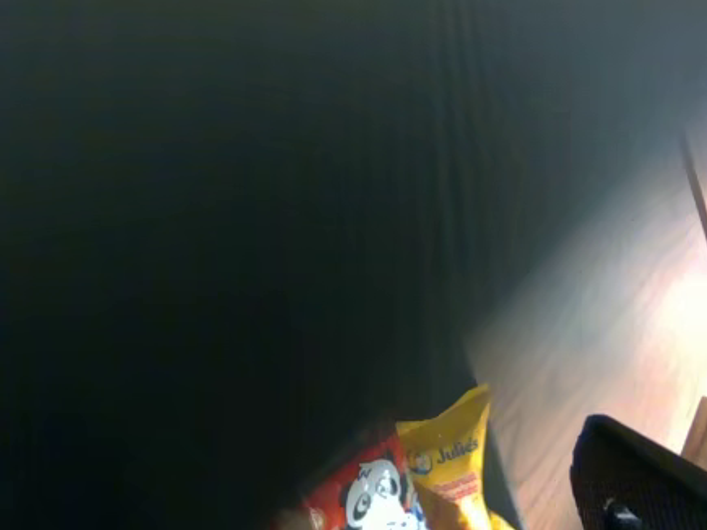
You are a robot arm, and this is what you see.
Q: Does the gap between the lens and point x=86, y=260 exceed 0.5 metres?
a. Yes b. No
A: b
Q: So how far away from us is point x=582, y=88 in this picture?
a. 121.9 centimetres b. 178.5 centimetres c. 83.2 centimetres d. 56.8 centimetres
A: d
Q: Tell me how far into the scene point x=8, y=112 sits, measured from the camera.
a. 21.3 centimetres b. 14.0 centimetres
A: a
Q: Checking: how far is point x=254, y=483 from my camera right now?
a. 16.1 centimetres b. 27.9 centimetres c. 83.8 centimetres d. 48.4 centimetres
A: b
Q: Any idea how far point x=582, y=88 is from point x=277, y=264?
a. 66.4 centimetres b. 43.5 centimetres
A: b
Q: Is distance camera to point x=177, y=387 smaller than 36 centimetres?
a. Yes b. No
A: a
